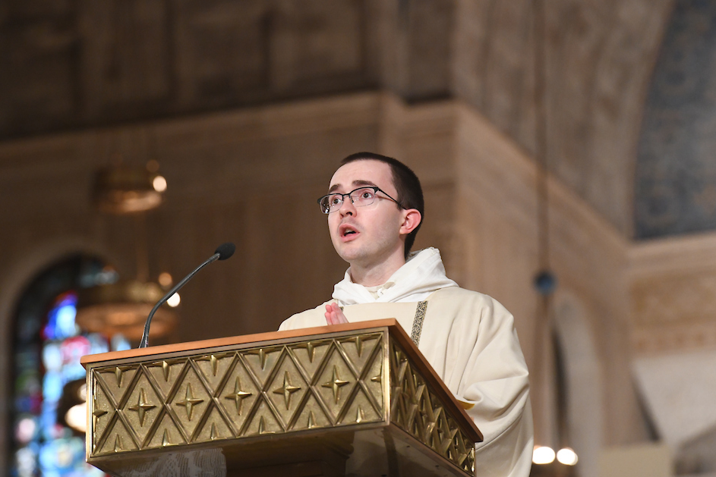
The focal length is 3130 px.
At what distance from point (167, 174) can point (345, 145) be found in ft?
6.18

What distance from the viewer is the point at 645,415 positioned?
105 ft

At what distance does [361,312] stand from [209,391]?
1.36 meters

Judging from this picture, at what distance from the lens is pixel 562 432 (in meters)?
30.3

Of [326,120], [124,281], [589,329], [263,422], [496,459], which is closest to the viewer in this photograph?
[263,422]

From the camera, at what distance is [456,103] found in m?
24.8

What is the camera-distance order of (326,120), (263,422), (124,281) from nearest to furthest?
(263,422)
(124,281)
(326,120)

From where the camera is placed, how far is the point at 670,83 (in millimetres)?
32155

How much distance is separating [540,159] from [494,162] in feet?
6.16

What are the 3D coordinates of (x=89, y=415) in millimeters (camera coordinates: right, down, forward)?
(-447, 296, 5203)

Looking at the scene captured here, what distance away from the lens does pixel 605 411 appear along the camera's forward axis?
99.3 ft

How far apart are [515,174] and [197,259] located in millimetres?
3201

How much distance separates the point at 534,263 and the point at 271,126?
3588 mm

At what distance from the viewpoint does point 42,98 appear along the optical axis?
26812 millimetres

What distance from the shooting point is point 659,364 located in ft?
104

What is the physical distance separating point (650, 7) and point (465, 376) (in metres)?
25.5

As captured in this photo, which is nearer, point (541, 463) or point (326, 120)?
point (541, 463)

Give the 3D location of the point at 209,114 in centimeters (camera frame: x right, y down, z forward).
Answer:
(-123, -103, 2574)

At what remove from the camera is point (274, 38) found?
25.4 m

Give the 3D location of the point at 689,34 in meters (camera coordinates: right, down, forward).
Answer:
(3.39, -2.09, 31.97)

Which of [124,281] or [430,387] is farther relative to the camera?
[124,281]

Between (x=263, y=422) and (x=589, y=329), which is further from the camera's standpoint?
(x=589, y=329)

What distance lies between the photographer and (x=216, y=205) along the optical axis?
25.5 meters
